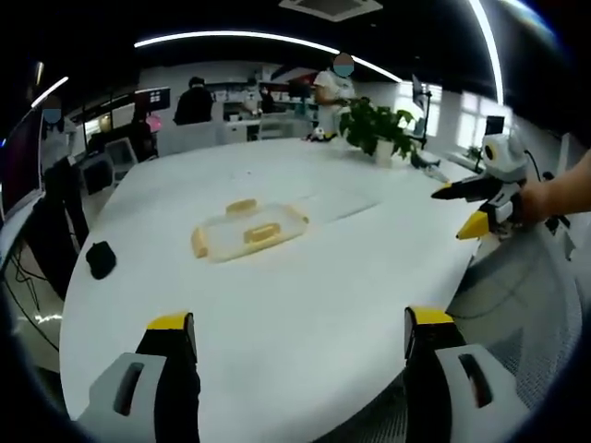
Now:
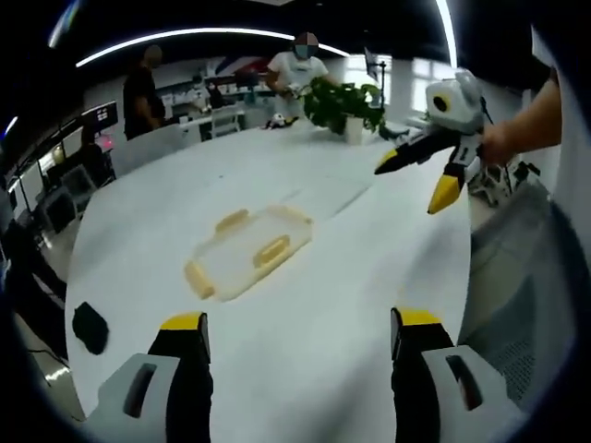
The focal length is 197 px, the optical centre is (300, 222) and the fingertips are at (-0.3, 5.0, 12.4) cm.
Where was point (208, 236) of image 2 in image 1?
[219, 214]
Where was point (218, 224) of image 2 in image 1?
[229, 206]
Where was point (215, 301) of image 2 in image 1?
[207, 261]
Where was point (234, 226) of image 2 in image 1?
[242, 211]
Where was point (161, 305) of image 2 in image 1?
[164, 258]
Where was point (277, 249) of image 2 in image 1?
[266, 233]
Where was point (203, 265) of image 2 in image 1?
[205, 233]
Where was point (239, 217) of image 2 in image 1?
[248, 204]
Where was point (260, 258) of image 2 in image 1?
[250, 236]
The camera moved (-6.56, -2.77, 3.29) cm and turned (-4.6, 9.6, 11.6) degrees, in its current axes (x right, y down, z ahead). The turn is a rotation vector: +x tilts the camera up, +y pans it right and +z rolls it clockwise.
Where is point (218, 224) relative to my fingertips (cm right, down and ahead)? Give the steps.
Same point in image 1: (229, 206)
Lens distortion: small
Corrected for the turn = (229, 206) rotated by (4.6, -9.6, -11.6) degrees = (185, 208)
Shift in x = 185 − 218 = -33 px
Pixels from centre = 185 − 300 = -115 px
Depth = (focal length × move right − pixels from centre × move ahead) ÷ shift = (197 × (-6.56) − (-115) × 3.29) ÷ (-33) = (-1292.32 − (-378.35)) ÷ (-33) = -913.97 ÷ (-33) = 27.7 cm
Right of the camera ≈ -12.3 cm
Down from the camera ≈ 0.3 cm
From the fingertips = (right, down, depth) − fingertips = (-12.3, 0.3, 27.7) − (-0.3, 5.0, 12.4) = (-12.0, -4.7, 15.3) cm
Between the fingers? no
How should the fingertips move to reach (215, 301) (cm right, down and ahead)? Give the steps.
Same point in image 1: (207, 261)
Lens distortion: large, but it has little effect on this depth
Corrected for the turn = (207, 261) rotated by (4.6, -9.6, -11.6) degrees = (174, 271)
Shift in x = 174 − 215 = -41 px
Pixels from centre = 174 − 300 = -126 px
Depth = (focal length × move right − pixels from centre × move ahead) ÷ shift = (197 × (-6.56) − (-126) × 3.29) ÷ (-41) = (-1292.32 − (-414.54)) ÷ (-41) = -877.78 ÷ (-41) = 21.4 cm
Right of the camera ≈ -10.5 cm
Down from the camera ≈ 9.7 cm
From the fingertips = (right, down, depth) − fingertips = (-10.5, 9.7, 21.4) − (-0.3, 5.0, 12.4) = (-10.2, 4.7, 9.0) cm
Between the fingers? no
